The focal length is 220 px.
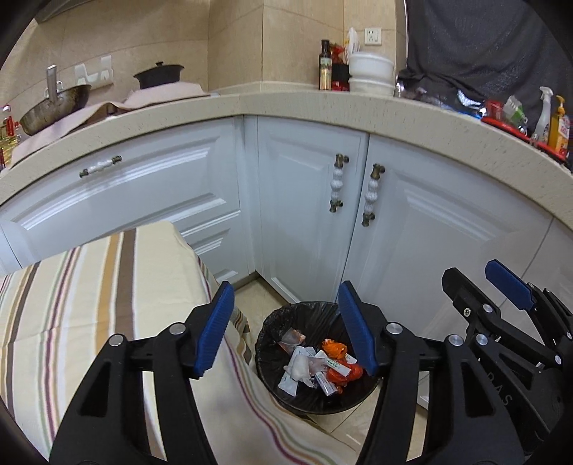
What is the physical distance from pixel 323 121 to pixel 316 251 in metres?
0.323

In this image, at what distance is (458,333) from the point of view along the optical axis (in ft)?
1.008

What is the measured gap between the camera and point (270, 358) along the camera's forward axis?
41.9cm

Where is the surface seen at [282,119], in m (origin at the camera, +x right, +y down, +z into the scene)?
(-0.012, -0.265, 0.476)

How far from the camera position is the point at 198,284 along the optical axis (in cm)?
27.2

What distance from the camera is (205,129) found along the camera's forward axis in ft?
1.733

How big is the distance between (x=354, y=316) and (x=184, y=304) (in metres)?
0.211

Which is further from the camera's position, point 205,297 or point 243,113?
point 243,113

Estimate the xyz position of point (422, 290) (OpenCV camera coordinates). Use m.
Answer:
(0.260, 0.115, 0.357)

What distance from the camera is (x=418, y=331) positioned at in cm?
39.0

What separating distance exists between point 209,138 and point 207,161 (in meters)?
0.068

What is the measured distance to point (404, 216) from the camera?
34.4cm

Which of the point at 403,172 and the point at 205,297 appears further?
the point at 403,172

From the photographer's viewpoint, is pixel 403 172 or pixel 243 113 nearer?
pixel 403 172

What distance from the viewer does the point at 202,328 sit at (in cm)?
7.8

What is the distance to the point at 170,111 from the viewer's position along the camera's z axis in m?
0.425

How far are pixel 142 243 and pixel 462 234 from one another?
0.526m

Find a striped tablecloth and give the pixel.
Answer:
[89, 304]
